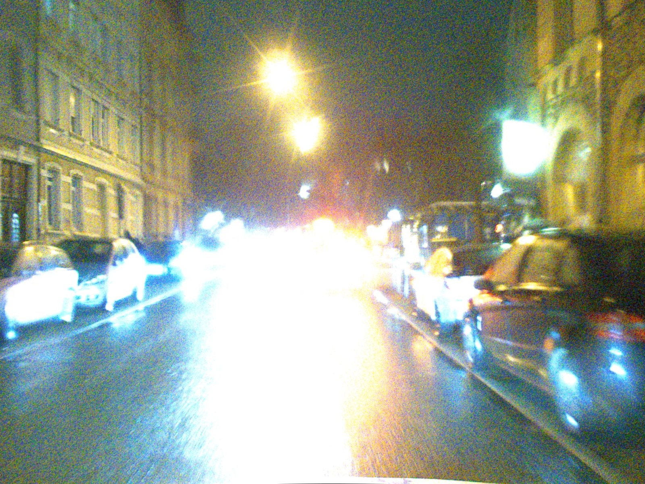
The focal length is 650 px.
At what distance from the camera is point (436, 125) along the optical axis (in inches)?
1279

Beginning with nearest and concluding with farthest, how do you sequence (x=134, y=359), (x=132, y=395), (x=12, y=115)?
1. (x=132, y=395)
2. (x=134, y=359)
3. (x=12, y=115)

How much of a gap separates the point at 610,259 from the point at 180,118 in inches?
1720

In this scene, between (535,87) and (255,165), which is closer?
(535,87)

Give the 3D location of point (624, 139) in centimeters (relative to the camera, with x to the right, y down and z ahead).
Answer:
(579, -187, 1242)

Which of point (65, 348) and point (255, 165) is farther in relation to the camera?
point (255, 165)

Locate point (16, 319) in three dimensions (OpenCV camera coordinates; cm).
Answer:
(-476, 115, 1018)

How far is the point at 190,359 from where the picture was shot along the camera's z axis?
8371mm

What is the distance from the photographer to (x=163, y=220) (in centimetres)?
4128

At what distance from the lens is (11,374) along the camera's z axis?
7.66 meters

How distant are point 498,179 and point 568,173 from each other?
1.68 m

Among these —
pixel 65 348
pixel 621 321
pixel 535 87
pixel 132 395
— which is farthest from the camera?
pixel 535 87

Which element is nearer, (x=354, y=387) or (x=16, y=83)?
(x=354, y=387)

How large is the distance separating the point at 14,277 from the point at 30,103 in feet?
41.0

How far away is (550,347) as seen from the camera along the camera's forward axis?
5.43 meters

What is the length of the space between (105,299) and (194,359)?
6839mm

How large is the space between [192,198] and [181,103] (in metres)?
6.93

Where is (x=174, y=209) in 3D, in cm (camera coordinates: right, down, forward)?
(-1009, -214, 4449)

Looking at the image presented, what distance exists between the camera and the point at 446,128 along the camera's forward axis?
3087 cm

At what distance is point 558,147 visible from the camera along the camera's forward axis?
1558cm

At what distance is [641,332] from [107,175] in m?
27.5

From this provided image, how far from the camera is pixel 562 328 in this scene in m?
4.67

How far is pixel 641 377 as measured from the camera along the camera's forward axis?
14.9 feet
